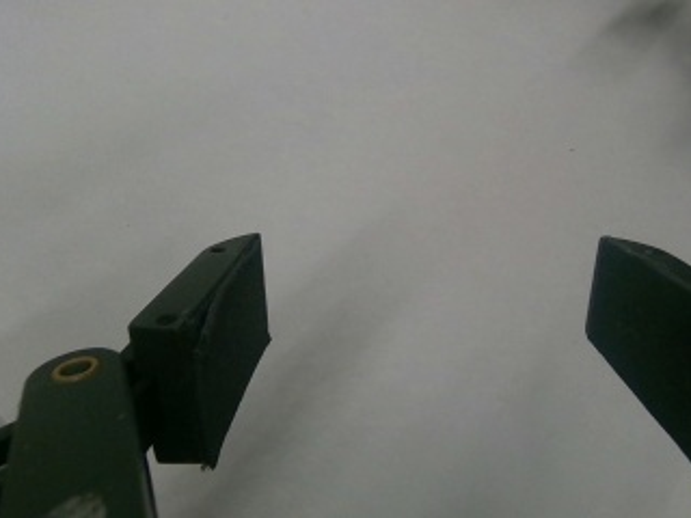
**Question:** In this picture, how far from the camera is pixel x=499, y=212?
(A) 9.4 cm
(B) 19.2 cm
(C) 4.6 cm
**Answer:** B

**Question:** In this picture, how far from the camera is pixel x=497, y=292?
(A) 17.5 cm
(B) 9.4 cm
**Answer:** A

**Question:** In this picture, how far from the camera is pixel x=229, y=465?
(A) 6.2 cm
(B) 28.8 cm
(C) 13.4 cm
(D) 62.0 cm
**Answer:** C

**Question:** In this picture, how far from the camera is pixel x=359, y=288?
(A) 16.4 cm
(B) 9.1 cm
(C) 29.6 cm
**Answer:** A

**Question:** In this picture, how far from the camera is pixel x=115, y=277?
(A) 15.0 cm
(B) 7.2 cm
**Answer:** A

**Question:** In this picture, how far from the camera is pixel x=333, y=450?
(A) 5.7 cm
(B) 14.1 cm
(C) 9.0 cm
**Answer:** B

